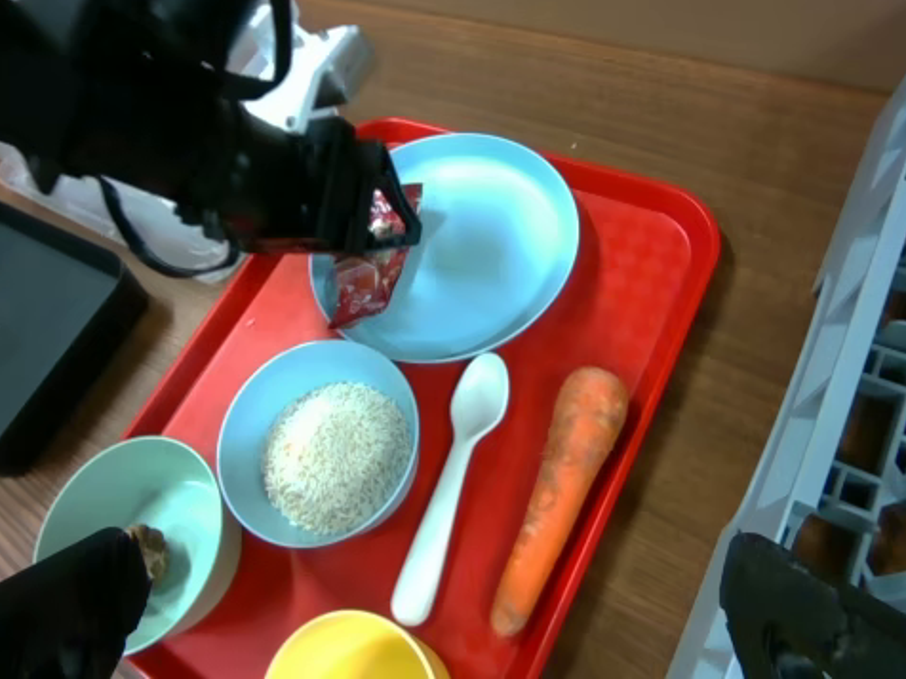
| the red tray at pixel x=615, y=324 from gripper fingertips | 31.1 cm |
| the plate at pixel x=493, y=257 from gripper fingertips | 33.8 cm |
| the carrot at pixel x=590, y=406 from gripper fingertips | 24.6 cm |
| the pale blue-white bowl at pixel x=318, y=364 from gripper fingertips | 29.3 cm |
